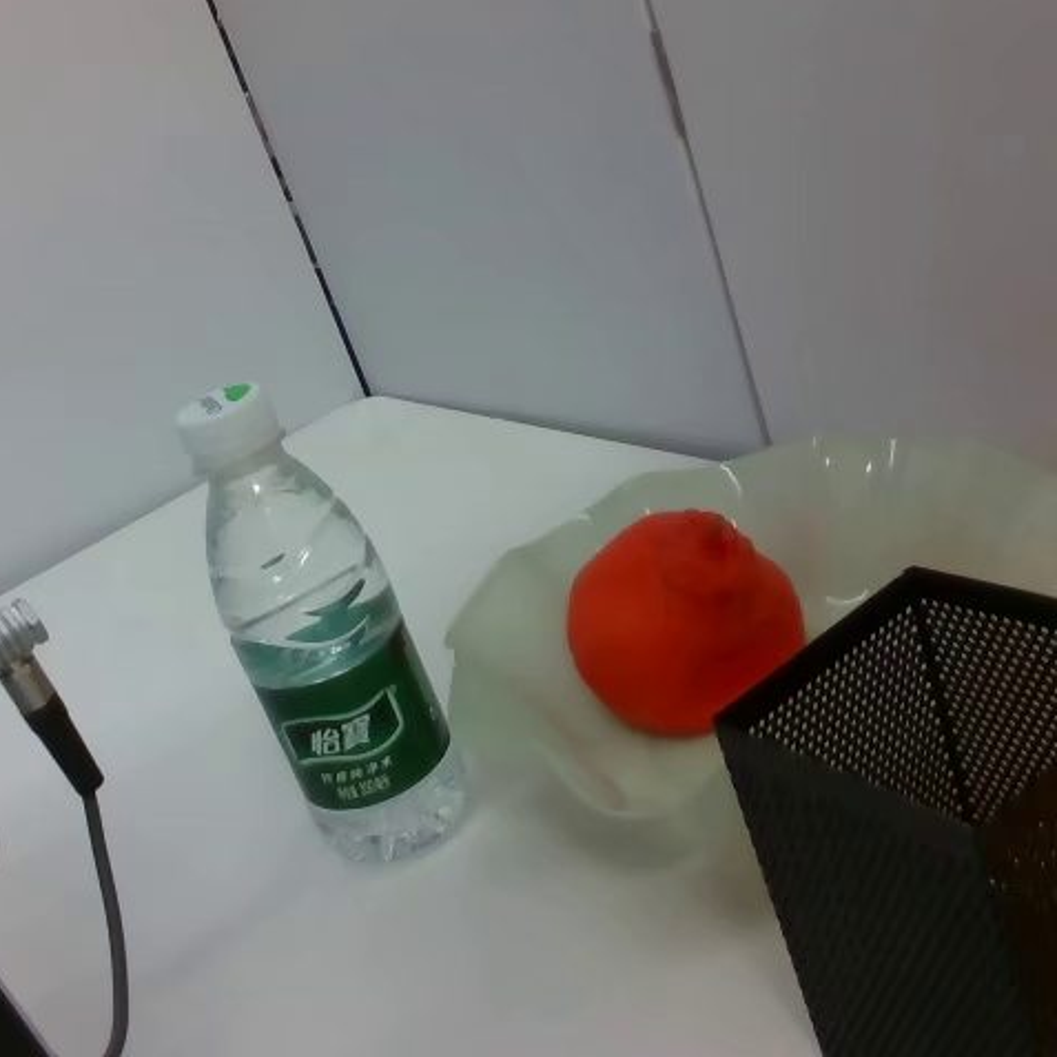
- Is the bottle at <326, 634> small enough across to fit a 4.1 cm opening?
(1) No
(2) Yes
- 1
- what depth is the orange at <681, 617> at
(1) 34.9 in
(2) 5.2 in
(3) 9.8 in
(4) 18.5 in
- 4
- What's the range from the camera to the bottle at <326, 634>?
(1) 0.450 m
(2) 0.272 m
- 1
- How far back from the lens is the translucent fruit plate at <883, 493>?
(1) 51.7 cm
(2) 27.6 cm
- 1
